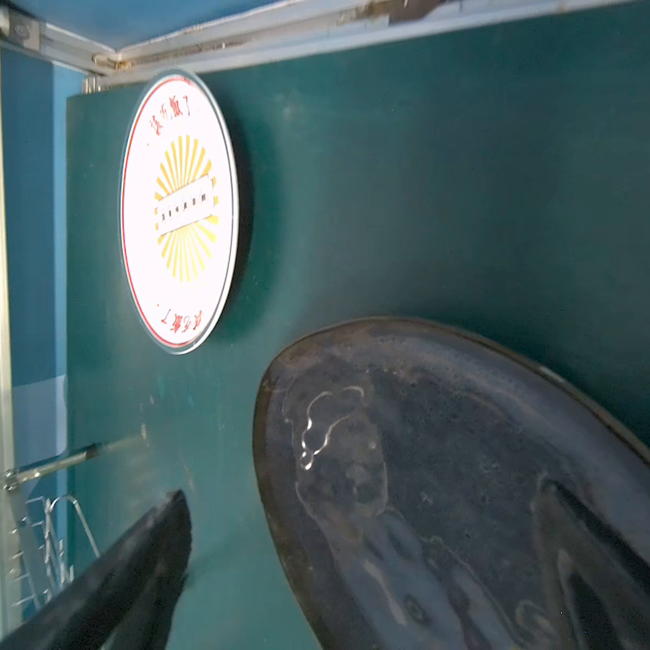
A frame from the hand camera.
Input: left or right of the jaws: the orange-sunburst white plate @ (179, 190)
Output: The answer is left.
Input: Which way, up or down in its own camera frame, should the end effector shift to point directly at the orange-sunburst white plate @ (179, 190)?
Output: Up from the camera's view.
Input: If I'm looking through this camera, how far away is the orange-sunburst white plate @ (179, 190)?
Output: About 260 mm from the camera.
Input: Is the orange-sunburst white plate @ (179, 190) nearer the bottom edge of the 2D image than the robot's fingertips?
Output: No.
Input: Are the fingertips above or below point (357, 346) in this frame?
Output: The fingertips appear below point (357, 346) in the frame.
